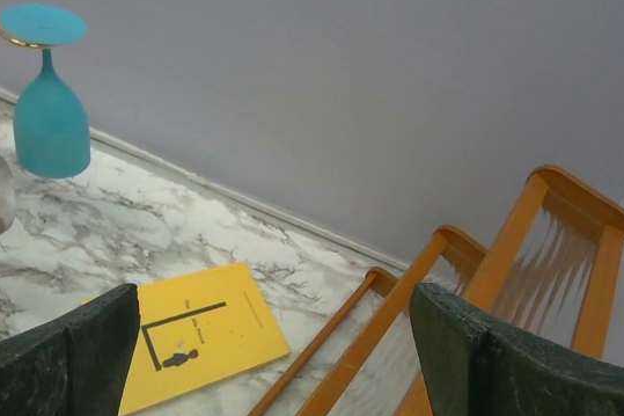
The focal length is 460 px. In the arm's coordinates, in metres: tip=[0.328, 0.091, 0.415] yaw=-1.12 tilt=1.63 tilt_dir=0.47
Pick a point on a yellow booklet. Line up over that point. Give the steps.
Yellow booklet: pixel (210, 328)
Spot straight below the gripper: below the image
Offset right in the image: about 0.012 m
Offset up in the image: about 0.212 m
Image right, in the arm's axes = (cos(yaw), sin(yaw)) = (cos(-1.12), sin(-1.12)) = (0.436, -0.900)
Image up, in the arm's axes = (-sin(yaw), cos(yaw)) = (0.900, 0.436)
Move = offset right * image right + offset up * image up = 0.012 * (0.436, -0.900) + 0.212 * (0.900, 0.436) = (0.196, 0.082) m
Goal = tip + move = (0.328, 0.091) + (0.196, 0.082) = (0.524, 0.173) m
Distance to move = sqrt(0.196^2 + 0.082^2) = 0.212 m
Lined up to begin with (within 0.02 m)? 0.212 >= 0.02, so no
